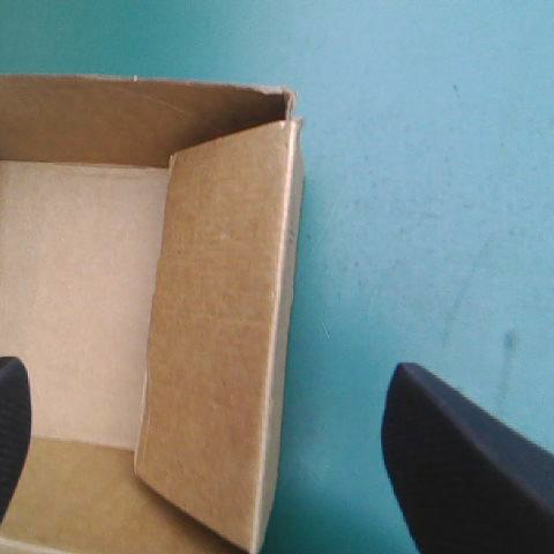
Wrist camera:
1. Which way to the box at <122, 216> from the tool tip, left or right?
left
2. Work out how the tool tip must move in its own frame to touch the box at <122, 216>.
Left by 5.1 centimetres, down by 3.3 centimetres and forward by 23.8 centimetres.
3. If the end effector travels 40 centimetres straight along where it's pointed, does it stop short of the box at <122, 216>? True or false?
False.
